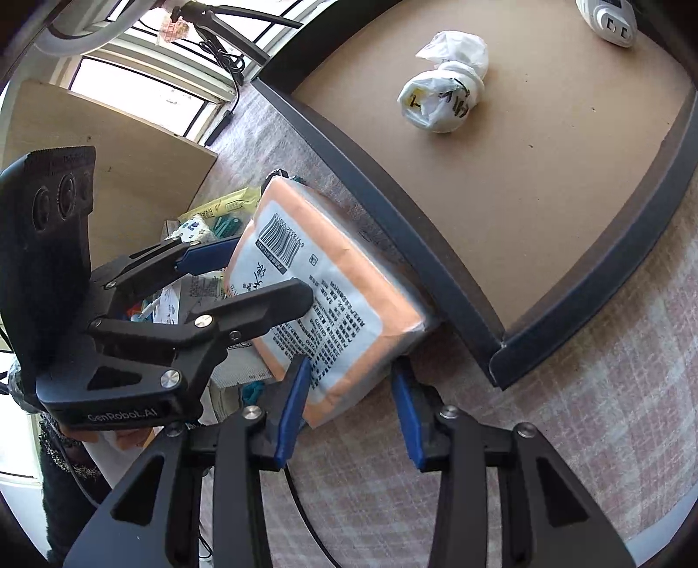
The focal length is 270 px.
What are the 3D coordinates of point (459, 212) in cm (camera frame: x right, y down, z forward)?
(5.7, -4.1, 12.7)

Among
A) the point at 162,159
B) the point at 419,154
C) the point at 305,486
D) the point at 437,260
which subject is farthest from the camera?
the point at 162,159

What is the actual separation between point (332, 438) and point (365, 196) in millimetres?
151

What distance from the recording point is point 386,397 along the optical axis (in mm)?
144

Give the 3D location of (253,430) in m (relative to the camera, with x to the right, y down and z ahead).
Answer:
(-0.029, 0.042, 0.070)

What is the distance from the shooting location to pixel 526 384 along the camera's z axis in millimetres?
103

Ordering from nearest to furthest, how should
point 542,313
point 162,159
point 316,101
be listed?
point 542,313
point 316,101
point 162,159

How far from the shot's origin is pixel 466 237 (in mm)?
125

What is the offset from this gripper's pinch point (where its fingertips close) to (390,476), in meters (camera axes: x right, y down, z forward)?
(0.024, 0.078, 0.007)

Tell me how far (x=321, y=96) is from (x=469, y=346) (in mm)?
238

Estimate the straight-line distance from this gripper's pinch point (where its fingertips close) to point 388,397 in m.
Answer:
0.035

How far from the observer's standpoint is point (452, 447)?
0.062 m

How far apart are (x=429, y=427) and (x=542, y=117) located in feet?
0.540

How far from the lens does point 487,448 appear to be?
2.45 inches

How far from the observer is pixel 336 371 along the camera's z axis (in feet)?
0.353

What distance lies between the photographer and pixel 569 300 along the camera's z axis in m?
0.061

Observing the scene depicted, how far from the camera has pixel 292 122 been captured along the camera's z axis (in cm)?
14.5

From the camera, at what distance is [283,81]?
0.693 ft

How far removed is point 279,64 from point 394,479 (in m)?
0.364

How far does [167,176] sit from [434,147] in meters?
0.352

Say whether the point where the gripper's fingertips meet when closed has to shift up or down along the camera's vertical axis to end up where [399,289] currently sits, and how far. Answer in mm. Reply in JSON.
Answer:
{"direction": "up", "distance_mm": 37}

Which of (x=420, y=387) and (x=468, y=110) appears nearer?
(x=420, y=387)

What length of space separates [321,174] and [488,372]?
173 millimetres

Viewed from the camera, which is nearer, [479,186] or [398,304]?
[398,304]

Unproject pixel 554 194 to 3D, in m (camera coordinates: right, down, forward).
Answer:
(0.101, -0.048, 0.098)

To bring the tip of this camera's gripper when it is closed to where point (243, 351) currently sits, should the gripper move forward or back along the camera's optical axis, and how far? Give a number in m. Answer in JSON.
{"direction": "forward", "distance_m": 0.021}

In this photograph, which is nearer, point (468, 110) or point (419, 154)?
point (468, 110)
